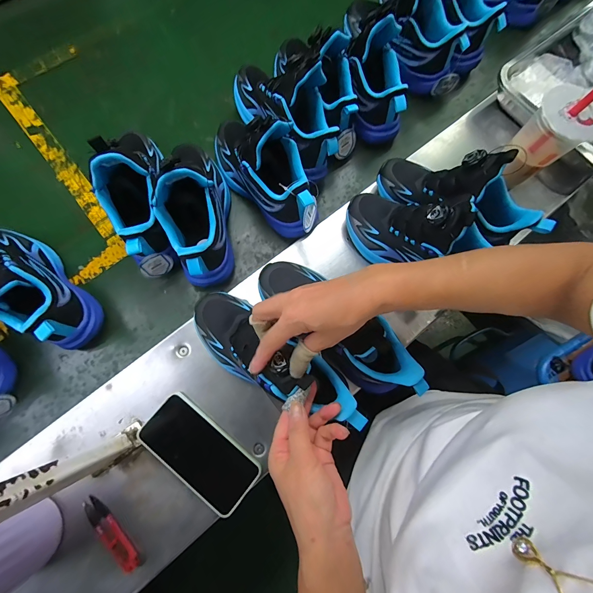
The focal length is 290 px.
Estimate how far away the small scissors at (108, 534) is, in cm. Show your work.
Edge pixels: (87, 500), (135, 568)
True span across the view: about 10.4 cm
Span in pixels = sqrt((135 - 87)^2 + (568 - 500)^2) = 83 px
Depth = focal length * true span / span in pixels = 290 * 10.4 / 83 = 36.3 cm
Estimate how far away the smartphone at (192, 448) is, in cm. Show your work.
Edge pixels: (154, 413), (245, 496)
True span across the view: about 16.3 cm
Span in pixels = sqrt((245 - 154)^2 + (496 - 413)^2) = 123 px
Depth = focal length * true span / span in pixels = 290 * 16.3 / 123 = 38.4 cm
